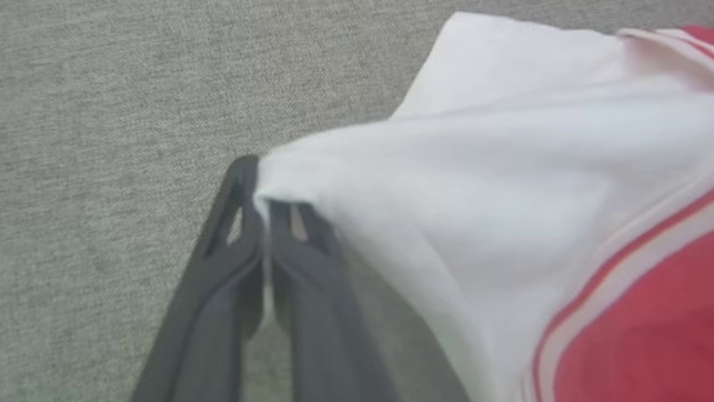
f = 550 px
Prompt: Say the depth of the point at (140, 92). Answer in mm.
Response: 162 mm

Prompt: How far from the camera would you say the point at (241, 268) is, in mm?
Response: 78 mm

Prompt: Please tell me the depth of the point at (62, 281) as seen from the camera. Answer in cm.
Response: 14.3 cm

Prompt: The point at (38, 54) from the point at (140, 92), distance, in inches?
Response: 1.5 in

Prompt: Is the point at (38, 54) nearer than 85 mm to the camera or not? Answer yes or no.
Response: no

